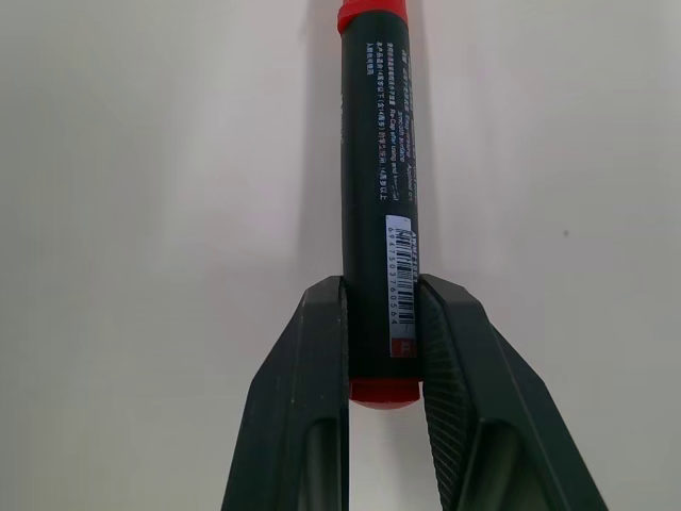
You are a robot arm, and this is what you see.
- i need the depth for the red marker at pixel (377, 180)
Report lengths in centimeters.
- approx. 9 centimeters
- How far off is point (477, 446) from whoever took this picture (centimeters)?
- approx. 6 centimeters
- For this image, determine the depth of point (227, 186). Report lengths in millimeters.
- approx. 114 millimeters
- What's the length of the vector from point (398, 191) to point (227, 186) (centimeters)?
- approx. 5 centimeters
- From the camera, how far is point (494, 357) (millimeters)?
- approx. 65 millimeters
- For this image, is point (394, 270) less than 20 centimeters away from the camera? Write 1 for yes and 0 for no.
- 1
